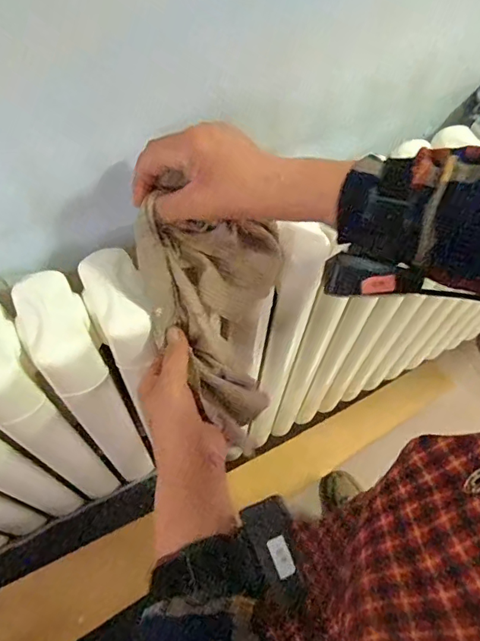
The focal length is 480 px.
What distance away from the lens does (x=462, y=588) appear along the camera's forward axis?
19.7 cm

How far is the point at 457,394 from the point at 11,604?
118.2 centimetres

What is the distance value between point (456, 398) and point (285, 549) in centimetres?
117.2

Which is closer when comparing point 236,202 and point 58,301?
point 236,202

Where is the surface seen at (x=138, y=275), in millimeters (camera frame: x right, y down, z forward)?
(-92, -41, 432)

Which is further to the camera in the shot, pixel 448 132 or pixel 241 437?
pixel 448 132

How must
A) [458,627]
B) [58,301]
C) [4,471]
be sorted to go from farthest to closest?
1. [4,471]
2. [58,301]
3. [458,627]

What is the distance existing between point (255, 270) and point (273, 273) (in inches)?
0.73

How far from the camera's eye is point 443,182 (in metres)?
0.317

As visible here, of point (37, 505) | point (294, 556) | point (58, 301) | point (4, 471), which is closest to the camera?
point (294, 556)

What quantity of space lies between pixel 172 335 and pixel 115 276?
0.074 m

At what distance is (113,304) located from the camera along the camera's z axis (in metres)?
0.413

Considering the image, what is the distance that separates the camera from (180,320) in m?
0.417

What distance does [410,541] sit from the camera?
0.235 metres

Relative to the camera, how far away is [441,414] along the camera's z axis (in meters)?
1.319

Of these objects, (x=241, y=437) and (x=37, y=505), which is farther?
(x=37, y=505)

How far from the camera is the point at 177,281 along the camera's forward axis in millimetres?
399

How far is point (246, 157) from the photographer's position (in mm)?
347

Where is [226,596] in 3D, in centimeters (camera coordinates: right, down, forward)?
(-0.9, 17.9, 31.0)

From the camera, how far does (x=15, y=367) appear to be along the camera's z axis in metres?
0.390

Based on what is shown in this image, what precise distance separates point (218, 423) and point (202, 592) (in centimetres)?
13.9

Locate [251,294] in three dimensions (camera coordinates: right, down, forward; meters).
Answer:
(0.010, -0.023, 0.432)

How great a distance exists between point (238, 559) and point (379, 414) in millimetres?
1024
